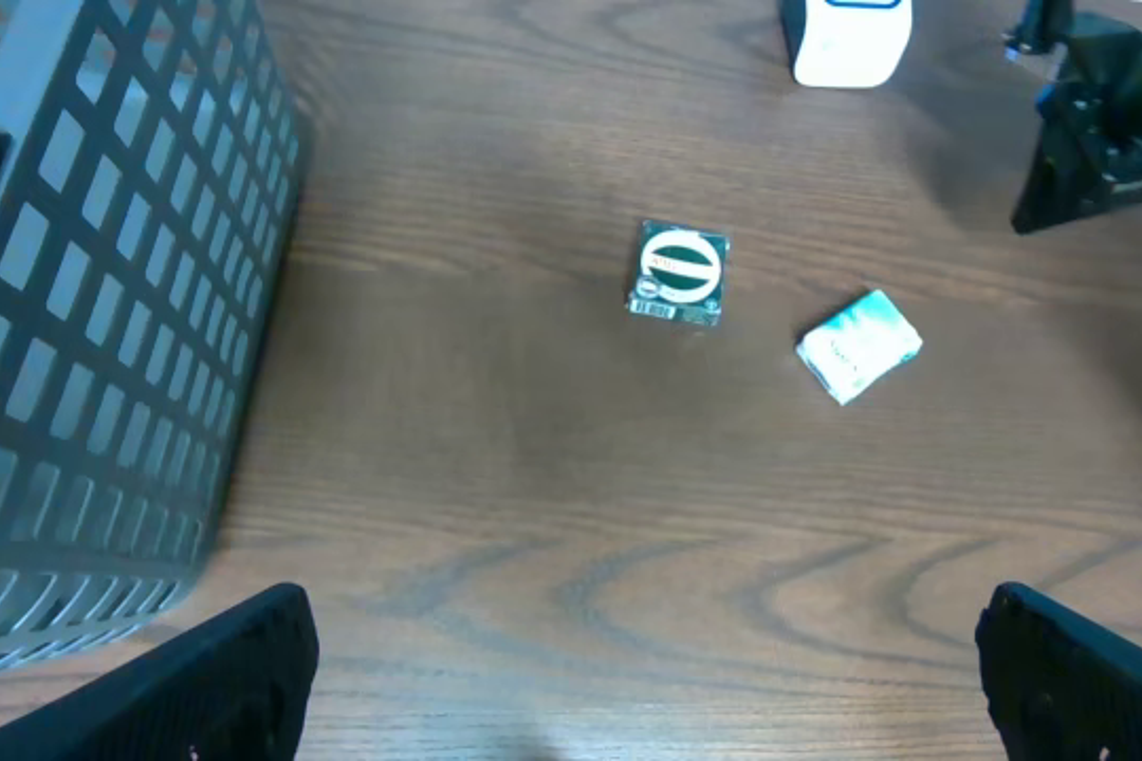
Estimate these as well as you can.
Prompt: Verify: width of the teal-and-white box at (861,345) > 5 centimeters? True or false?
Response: True.

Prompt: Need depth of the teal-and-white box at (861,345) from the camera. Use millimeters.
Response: Its depth is about 473 millimeters.

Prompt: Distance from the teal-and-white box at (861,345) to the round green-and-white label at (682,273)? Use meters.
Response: Looks like 0.134 meters.

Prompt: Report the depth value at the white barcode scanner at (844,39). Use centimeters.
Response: About 54.3 centimeters from the camera.

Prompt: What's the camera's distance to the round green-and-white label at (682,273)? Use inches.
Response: That's 18.8 inches.

